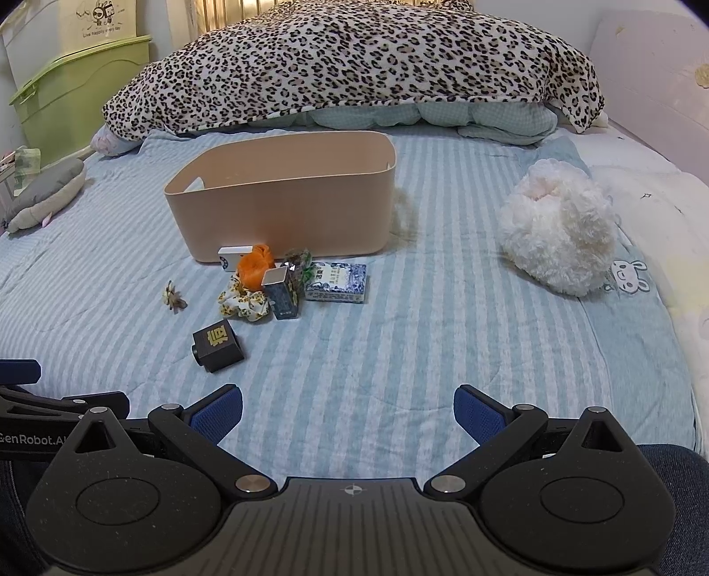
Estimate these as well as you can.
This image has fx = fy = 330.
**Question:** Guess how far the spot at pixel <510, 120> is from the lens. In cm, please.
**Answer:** 68.2 centimeters

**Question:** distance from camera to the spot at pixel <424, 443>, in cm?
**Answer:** 26.5 centimeters

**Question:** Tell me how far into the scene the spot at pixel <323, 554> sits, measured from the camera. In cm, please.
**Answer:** 4.1 centimeters

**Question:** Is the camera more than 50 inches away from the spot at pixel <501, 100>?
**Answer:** no

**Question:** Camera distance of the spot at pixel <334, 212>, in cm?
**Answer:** 36.1 centimeters

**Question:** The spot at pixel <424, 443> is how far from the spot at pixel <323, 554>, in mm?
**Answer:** 246 millimeters

